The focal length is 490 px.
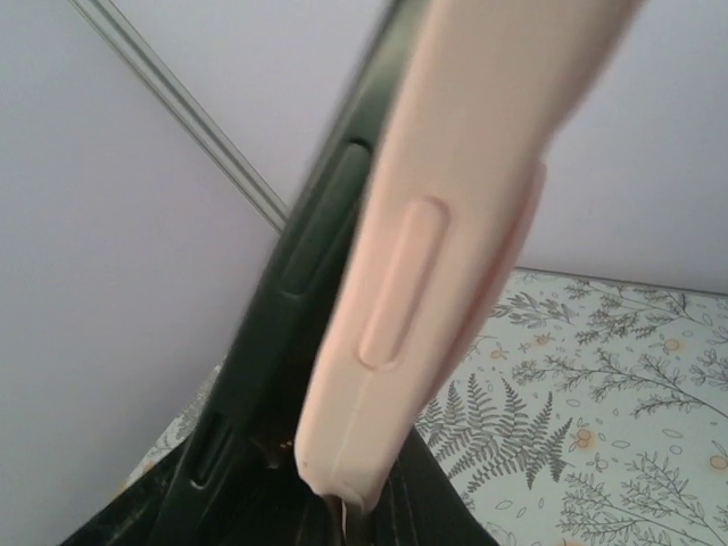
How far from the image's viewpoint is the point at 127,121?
0.61 meters

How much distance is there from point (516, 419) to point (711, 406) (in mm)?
129

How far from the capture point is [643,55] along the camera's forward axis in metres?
0.27

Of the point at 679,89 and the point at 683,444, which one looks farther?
the point at 683,444

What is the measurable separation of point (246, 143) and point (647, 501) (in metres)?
0.57

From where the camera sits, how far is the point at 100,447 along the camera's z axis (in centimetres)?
63.8

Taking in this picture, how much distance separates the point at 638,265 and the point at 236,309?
544mm

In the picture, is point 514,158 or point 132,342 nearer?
point 514,158

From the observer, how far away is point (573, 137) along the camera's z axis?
0.34 m

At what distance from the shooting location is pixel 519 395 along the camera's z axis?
404 mm

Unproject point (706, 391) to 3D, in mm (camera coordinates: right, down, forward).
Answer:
(230, 80, 331)

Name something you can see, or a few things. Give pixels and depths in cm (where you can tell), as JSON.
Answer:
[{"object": "phone", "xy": [303, 273]}, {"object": "case", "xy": [423, 262], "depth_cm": 4.9}]

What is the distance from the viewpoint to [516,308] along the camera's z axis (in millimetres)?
464

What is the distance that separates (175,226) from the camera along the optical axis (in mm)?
670

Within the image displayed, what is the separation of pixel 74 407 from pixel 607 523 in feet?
1.99

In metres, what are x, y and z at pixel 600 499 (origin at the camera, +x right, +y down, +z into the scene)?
(0.155, 0.149, 0.321)

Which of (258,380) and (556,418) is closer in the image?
(258,380)

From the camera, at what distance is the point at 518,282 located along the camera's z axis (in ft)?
1.59
